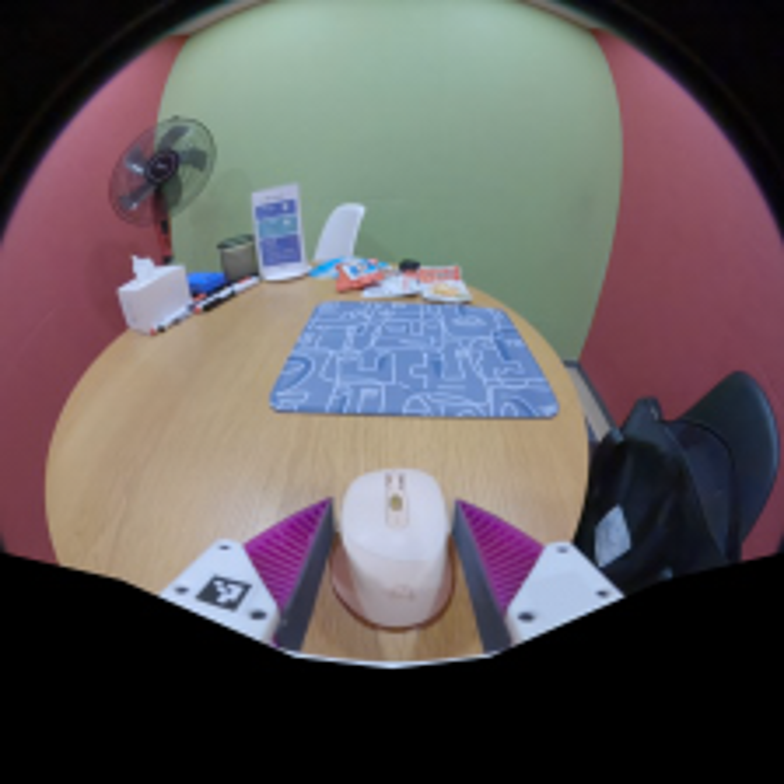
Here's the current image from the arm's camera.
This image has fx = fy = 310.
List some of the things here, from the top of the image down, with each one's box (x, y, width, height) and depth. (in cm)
acrylic sign stand: [252, 182, 60, 98], 49.3 cm
white chair: [315, 203, 49, 59], 96.6 cm
orange snack packet: [336, 259, 52, 35], 52.2 cm
white tissue box: [119, 266, 73, 70], 41.1 cm
blue mouse pad: [270, 301, 290, 119], 35.0 cm

